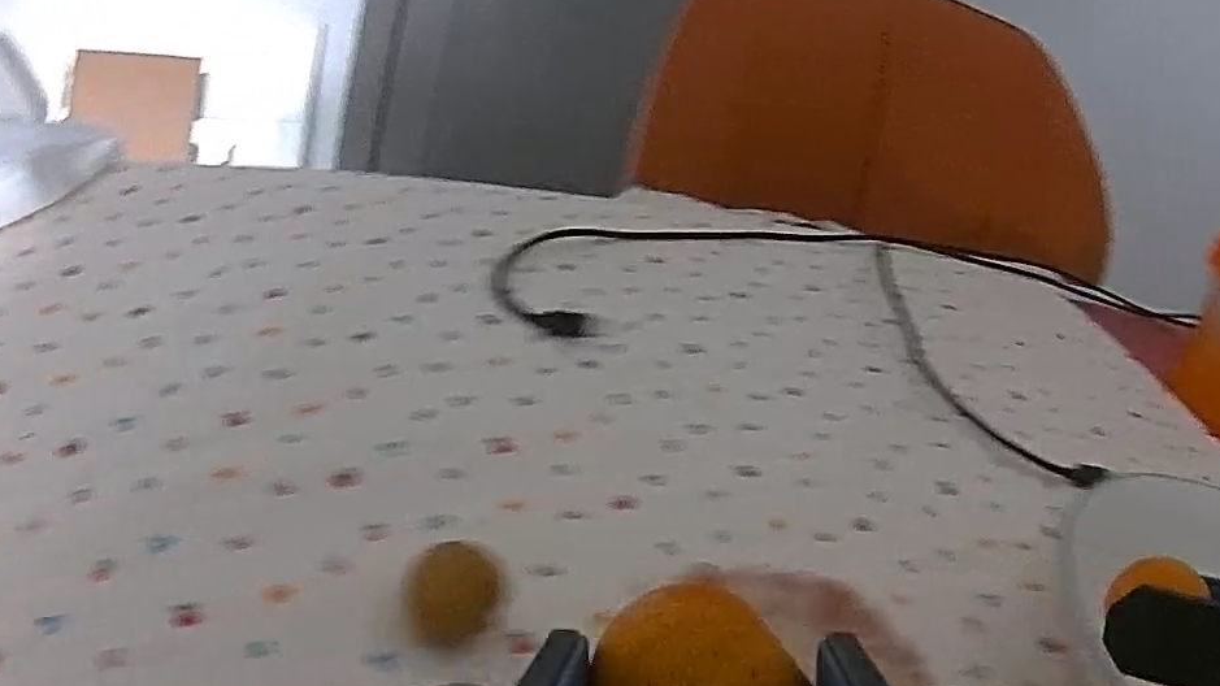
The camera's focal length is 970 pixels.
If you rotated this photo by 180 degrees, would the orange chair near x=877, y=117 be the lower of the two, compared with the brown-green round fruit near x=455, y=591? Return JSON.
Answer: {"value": "yes"}
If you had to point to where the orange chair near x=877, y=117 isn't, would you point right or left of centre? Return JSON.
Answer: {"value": "left"}
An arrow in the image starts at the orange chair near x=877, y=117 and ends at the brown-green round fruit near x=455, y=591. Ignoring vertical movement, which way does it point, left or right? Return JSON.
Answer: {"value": "left"}
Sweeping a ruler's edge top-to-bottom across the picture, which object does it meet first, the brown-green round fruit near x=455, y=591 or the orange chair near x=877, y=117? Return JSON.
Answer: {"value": "the orange chair"}
